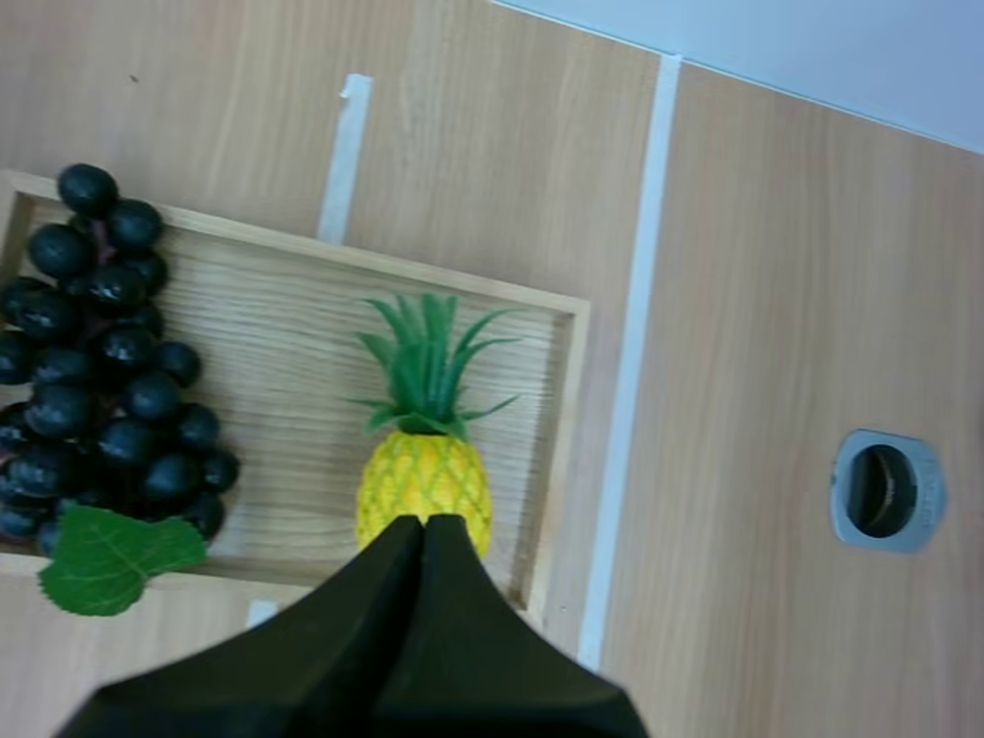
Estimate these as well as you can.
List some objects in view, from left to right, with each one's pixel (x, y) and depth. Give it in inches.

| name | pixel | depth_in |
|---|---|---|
| black grape bunch | [106, 422] | 8.6 |
| wooden tray | [274, 317] | 10.9 |
| yellow toy pineapple | [428, 465] | 9.3 |

